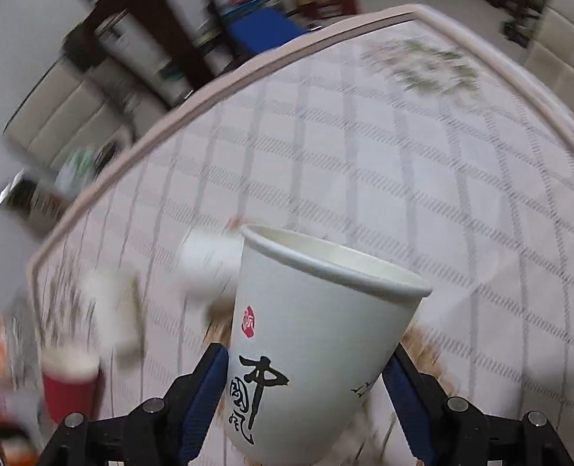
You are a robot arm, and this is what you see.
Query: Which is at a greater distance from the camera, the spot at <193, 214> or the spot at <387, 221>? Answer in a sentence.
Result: Ranking the spot at <193, 214> and the spot at <387, 221> by depth, the farther comes out as the spot at <193, 214>.
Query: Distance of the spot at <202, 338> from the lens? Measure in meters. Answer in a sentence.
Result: Relative to the camera, the spot at <202, 338> sits at a depth of 0.280 meters.
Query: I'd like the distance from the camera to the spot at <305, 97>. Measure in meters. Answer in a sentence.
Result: The distance from the camera to the spot at <305, 97> is 0.350 meters.
